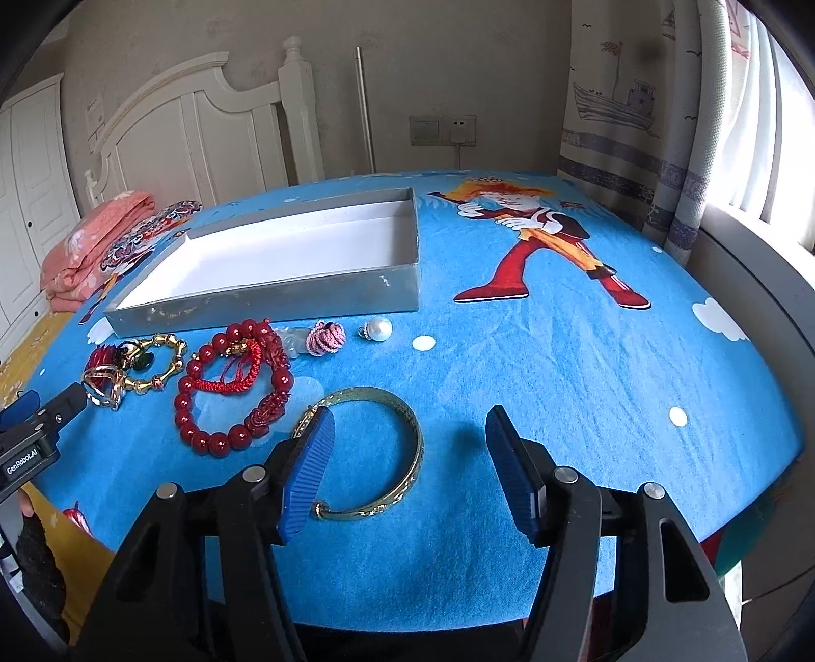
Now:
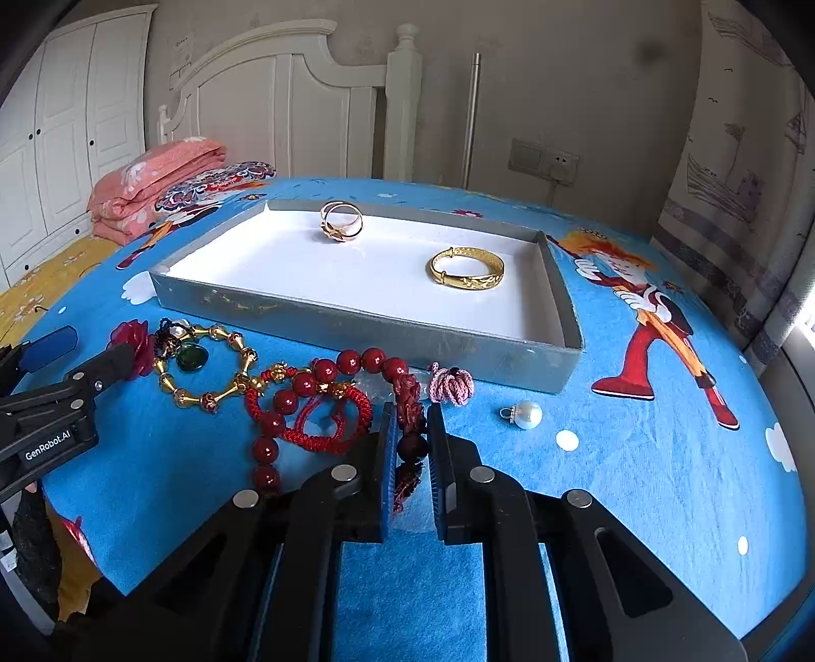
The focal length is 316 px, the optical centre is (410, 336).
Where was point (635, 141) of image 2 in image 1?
[527, 87]
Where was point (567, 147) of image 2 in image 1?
[461, 110]
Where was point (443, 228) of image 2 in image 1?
[331, 211]
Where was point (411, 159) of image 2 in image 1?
[321, 160]
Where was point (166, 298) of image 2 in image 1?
[120, 328]
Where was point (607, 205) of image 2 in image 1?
[514, 153]
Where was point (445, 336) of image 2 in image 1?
[306, 285]
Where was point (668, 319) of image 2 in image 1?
[557, 230]
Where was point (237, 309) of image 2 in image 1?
[170, 318]
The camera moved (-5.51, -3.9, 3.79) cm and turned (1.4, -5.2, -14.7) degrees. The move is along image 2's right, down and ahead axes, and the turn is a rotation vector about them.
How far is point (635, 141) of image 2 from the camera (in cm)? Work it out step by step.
In image 1: (527, 87)
Lens distortion: too large to triangulate
Depth ~ 50.8 cm
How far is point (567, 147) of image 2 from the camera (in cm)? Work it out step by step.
In image 1: (461, 110)
Lens distortion: too large to triangulate
Depth ~ 60.5 cm
